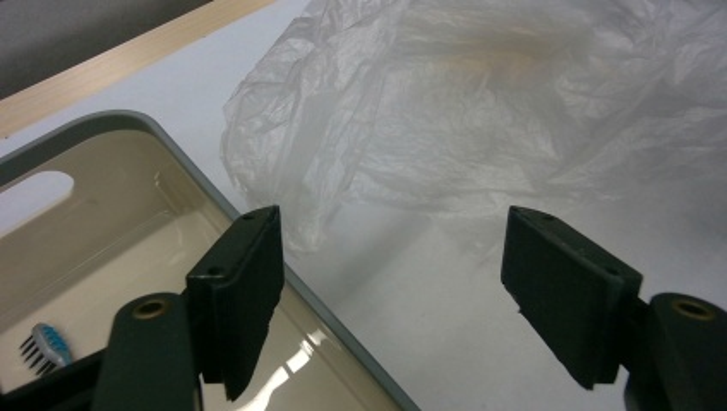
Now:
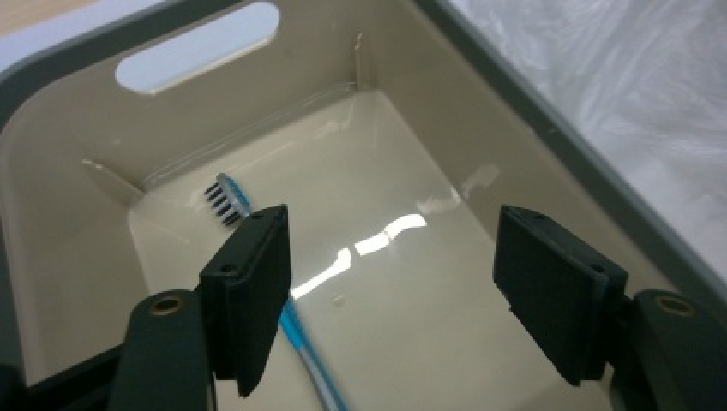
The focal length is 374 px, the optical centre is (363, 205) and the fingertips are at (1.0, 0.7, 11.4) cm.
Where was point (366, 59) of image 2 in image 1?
[172, 190]
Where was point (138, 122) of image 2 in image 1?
out of view
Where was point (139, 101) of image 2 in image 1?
out of view
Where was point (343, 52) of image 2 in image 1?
[150, 188]
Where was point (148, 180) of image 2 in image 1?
out of view
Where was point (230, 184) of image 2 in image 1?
[46, 332]
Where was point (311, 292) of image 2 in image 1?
out of view
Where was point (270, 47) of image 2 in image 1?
[72, 200]
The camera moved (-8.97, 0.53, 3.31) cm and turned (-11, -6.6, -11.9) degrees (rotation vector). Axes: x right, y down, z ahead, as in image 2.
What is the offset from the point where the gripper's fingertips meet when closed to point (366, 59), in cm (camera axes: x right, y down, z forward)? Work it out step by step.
Match in image 1: (172, 190)
Lens distortion: small
Corrected for the turn = (172, 190) rotated by (11, 6.6, 11.9) degrees = (232, 85)
Shift in x = 232 - 366 = -134 px
Pixels from centre = 232 - 363 = -131 px
Depth = (focal length · move right - pixels from centre · move ahead) / shift = (374 · (-8.97) - (-131) · 3.31) / (-134) = (-3354.78 - (-433.61)) / (-134) = -2921.17 / (-134) = 21.8 cm
Right of the camera = (x - centre x) · depth / focal length = (366 - 363) · 21.8 / 374 = 0.2 cm
Down from the camera = (y - centre y) · depth / focal length = (59 - 205) · 21.8 / 374 = -8.5 cm
From the fingertips = (right, down, depth) - fingertips = (0.2, -8.5, 21.8) - (1.0, 0.7, 11.4) = (-0.8, -9.2, 10.4) cm
Between the fingers? no
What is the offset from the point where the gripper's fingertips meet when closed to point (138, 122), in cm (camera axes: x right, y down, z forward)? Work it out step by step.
Match in image 1: out of view, so can't triangulate
Estimated depth ≈ 19.4 cm
Right of the camera ≈ -11.8 cm
Down from the camera ≈ -4.4 cm
From the fingertips = (right, down, depth) - fingertips = (-11.8, -4.4, 19.4) - (1.0, 0.7, 11.4) = (-12.8, -5.1, 8.0) cm
Between the fingers? no
